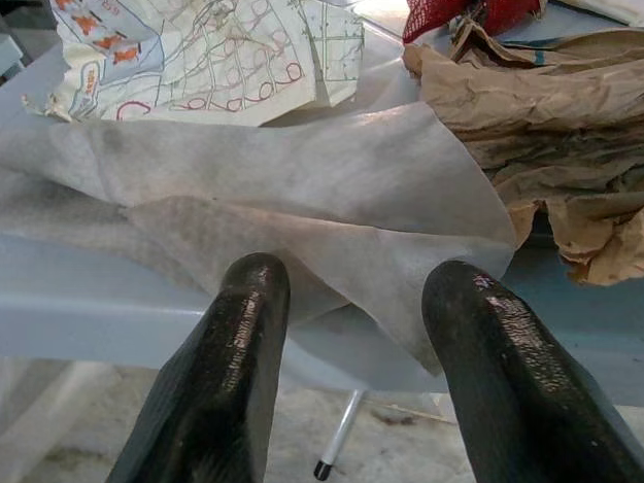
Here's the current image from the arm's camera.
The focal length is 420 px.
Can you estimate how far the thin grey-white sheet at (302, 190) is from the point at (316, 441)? They're about 30.7 inches apart.
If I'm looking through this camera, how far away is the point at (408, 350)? Around 3.9 inches.
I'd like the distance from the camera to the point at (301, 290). Depth: 4.2 inches.
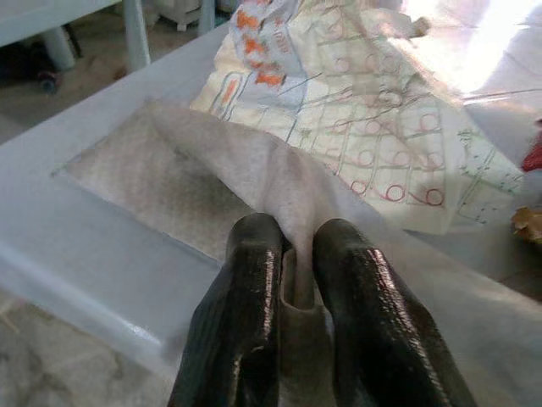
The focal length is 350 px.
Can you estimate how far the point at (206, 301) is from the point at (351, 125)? They're about 4.5 inches apart.
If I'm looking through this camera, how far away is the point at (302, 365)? Around 2.7 inches.
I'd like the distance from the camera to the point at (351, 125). Depth: 6.1 inches.
